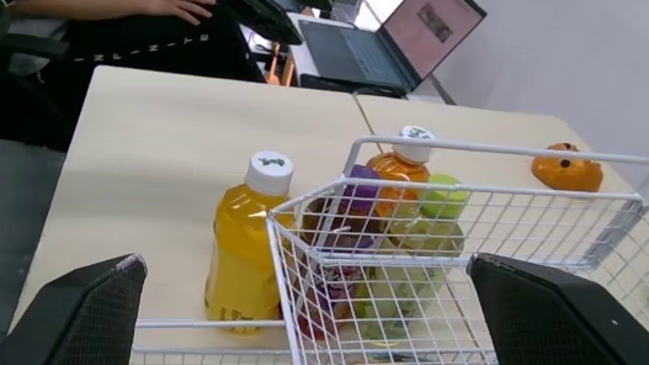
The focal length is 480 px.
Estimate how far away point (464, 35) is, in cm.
100.3
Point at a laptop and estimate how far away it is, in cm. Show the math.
Location: (393, 58)
Opposite edges: (319, 71), (478, 6)
Apparent size = √((478 - 319)² + (71 - 6)²) = 172 px
Real size ≈ 36.4 cm
Distance = focal length × real size / apparent size = 480 × 36.4 / 172 = 101.6 cm
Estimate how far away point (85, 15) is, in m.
1.01
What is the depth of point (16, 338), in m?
0.06
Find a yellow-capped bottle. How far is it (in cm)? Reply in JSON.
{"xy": [240, 292], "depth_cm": 37.5}
